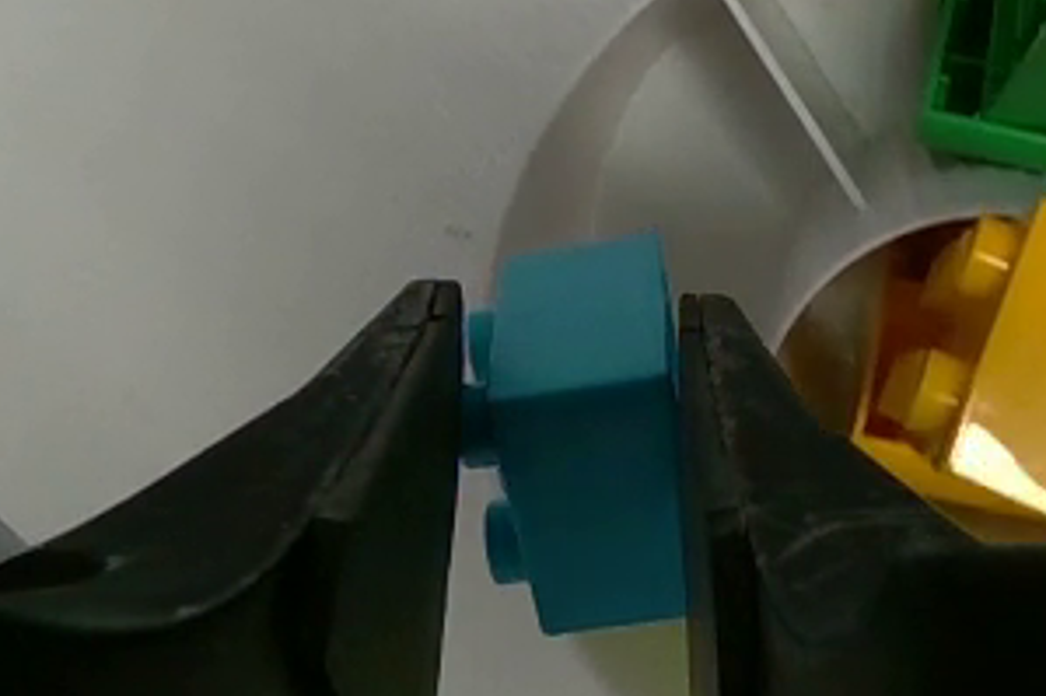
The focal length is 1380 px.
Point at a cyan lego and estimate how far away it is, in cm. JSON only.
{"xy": [568, 396], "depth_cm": 13.7}
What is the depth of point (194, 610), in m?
0.062
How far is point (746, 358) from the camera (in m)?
0.120
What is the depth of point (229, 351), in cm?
31.8
